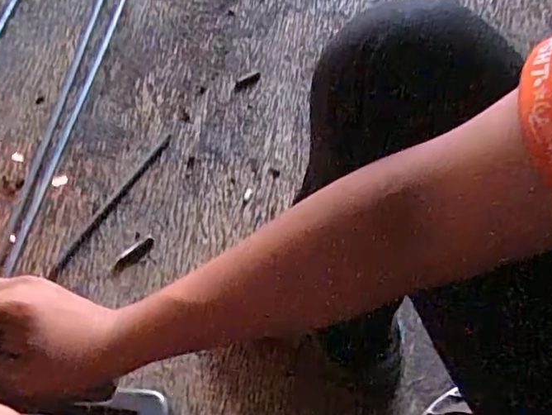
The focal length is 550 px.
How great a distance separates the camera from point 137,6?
3.400 feet

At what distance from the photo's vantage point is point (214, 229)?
0.82m

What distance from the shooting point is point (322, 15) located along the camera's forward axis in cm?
105.6

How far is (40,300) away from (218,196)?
1.637ft

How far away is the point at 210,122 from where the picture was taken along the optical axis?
908 millimetres

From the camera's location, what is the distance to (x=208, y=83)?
949 mm

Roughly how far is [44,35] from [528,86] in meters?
0.94

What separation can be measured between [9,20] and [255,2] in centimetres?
46.1

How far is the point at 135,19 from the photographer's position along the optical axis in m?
1.02

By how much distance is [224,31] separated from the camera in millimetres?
1016

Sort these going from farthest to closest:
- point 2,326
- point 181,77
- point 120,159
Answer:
1. point 181,77
2. point 120,159
3. point 2,326

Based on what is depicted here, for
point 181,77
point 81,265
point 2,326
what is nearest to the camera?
point 2,326

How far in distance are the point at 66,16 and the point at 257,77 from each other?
380mm

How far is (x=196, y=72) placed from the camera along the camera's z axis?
958 mm

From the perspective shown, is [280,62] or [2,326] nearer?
[2,326]

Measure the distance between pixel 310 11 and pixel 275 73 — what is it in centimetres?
17.0

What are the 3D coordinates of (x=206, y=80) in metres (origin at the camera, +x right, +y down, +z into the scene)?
(-0.121, -0.221, 0.952)

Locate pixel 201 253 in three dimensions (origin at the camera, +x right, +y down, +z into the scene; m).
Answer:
(-0.109, 0.067, 0.796)

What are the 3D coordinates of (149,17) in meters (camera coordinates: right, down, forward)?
(-0.239, -0.358, 1.030)

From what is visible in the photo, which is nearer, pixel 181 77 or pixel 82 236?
pixel 82 236

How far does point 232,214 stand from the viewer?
0.83 m

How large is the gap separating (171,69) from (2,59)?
0.30 m
